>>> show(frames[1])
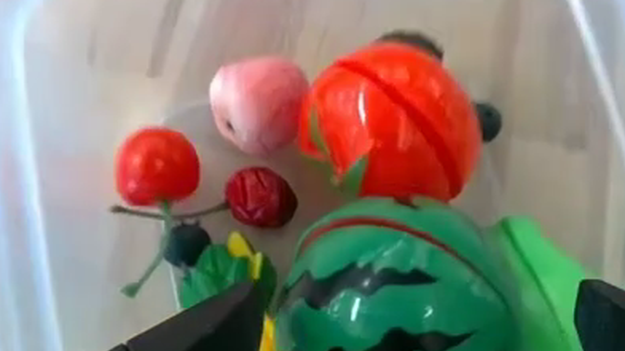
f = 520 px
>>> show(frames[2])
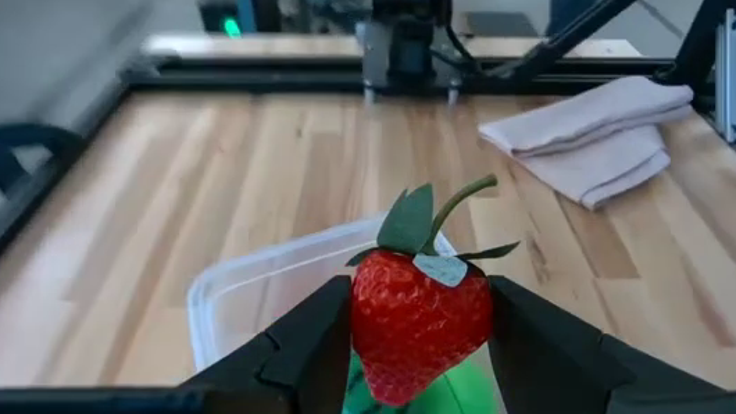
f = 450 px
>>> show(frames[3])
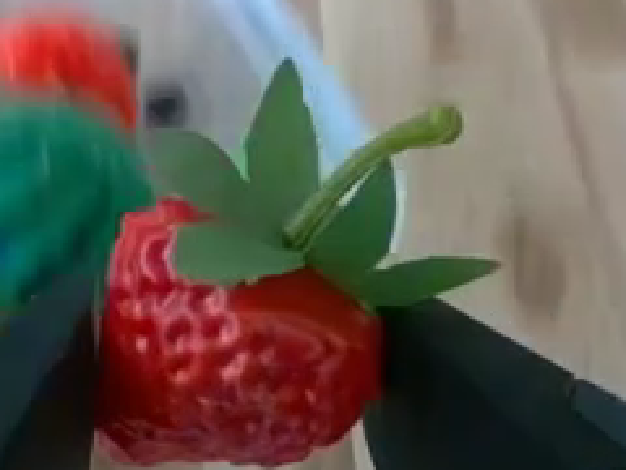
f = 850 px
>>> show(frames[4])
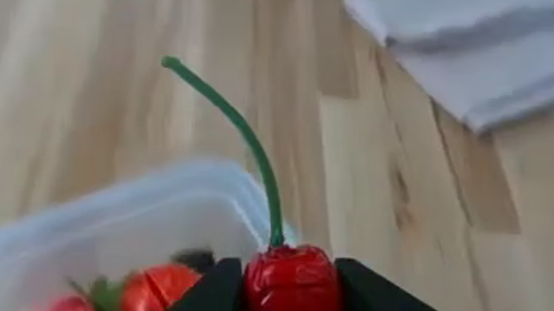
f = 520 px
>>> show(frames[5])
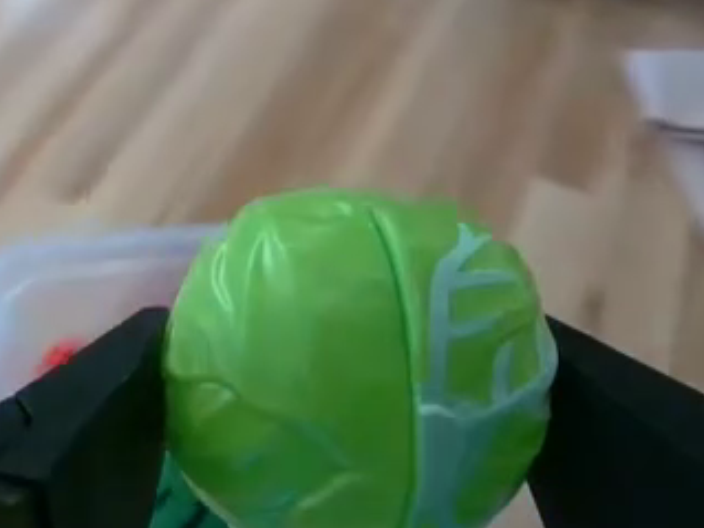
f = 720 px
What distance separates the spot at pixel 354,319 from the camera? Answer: About 8.4cm
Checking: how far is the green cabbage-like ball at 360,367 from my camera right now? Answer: About 8.4cm
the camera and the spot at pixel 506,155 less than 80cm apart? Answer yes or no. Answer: Yes
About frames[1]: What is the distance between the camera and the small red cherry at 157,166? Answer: About 16.2cm
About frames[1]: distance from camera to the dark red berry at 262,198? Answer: About 17.0cm
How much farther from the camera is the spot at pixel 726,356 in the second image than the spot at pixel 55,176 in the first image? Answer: 12.6cm
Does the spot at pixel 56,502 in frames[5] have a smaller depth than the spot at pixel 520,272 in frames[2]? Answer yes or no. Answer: Yes
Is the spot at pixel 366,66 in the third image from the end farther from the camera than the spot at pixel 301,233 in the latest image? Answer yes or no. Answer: Yes
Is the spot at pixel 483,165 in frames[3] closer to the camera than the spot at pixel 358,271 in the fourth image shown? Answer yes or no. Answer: No
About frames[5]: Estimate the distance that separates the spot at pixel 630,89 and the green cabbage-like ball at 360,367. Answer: About 43.3cm
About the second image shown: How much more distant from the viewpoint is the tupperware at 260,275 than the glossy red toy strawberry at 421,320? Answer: About 28.7cm
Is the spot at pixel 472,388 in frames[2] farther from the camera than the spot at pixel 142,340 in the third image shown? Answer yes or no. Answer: Yes
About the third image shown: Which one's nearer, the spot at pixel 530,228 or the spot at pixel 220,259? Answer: The spot at pixel 220,259
